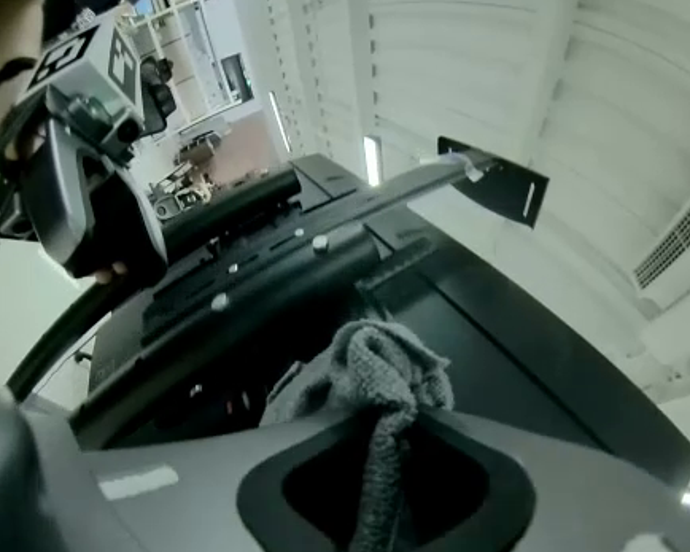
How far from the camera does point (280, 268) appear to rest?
0.196 metres

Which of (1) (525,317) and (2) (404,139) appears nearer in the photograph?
(1) (525,317)

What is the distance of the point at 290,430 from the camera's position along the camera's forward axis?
76mm

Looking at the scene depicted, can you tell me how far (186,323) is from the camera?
181mm

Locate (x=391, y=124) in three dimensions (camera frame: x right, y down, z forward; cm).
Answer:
(41.7, -152.8, 217.2)

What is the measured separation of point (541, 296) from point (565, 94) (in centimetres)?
142.2

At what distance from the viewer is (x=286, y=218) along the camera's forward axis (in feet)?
1.118

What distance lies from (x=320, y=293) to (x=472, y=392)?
0.183 meters

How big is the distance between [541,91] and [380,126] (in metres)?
1.814

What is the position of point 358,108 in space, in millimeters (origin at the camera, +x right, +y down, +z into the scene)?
(78, -1731, 2236)

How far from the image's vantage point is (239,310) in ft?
0.592

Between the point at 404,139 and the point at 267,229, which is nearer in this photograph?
the point at 267,229

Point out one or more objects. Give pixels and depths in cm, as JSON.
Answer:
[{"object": "cloth", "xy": [371, 368], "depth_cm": 9.3}]

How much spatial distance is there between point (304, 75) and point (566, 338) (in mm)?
4189

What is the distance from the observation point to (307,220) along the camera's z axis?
0.319 metres

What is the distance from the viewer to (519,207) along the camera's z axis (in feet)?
1.165

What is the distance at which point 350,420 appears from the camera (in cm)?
8.5

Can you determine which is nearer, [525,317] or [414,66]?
[525,317]
